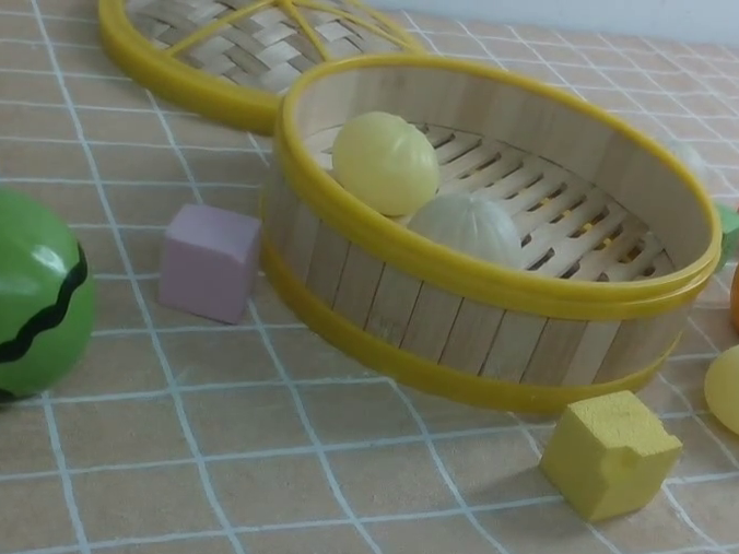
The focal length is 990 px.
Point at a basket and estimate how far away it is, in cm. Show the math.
Position in the image: (541, 337)
Endpoints: (272, 166), (691, 306)
Span in the image = sqrt((691 - 272)^2 + (306 - 166)^2) = 442 px
Real span ≈ 19.6 cm
Distance from the camera = focal length * real span / span in the image = 990 * 19.6 / 442 = 43.9 cm
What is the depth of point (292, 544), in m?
0.346
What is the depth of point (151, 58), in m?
0.573
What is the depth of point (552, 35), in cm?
86.0
